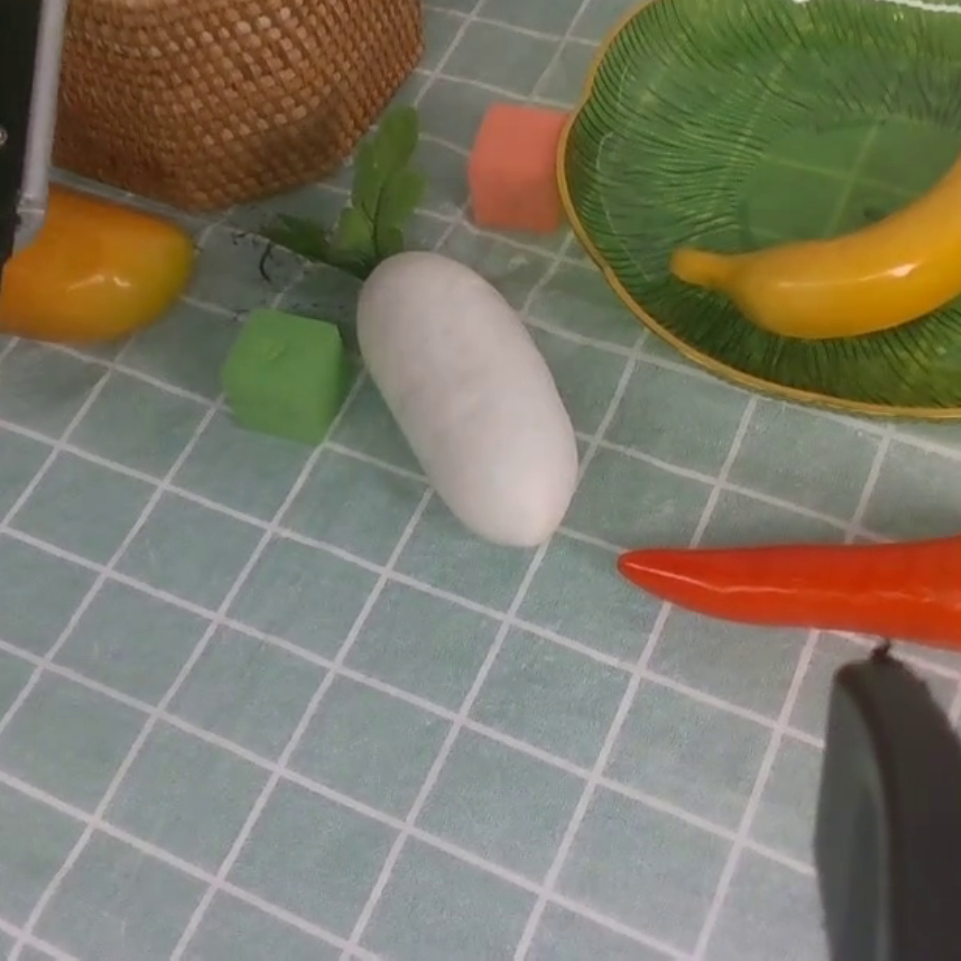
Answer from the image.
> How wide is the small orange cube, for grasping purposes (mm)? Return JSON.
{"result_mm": 35}
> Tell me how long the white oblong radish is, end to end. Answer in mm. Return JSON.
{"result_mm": 118}
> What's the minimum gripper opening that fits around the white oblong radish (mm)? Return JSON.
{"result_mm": 55}
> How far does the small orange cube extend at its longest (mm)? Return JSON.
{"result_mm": 51}
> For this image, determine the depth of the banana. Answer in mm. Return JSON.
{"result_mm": 498}
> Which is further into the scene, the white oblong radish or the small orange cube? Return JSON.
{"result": "small orange cube"}
